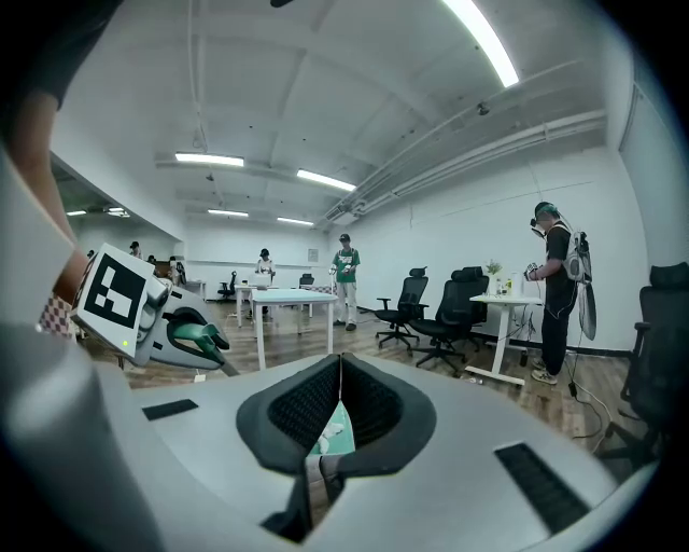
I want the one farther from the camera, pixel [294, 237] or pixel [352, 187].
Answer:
pixel [294, 237]
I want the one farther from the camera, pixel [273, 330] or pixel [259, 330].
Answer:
pixel [273, 330]
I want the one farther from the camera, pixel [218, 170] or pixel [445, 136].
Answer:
pixel [218, 170]
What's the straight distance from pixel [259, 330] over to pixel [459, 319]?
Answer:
about 200 cm
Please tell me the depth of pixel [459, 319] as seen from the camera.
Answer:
about 149 cm
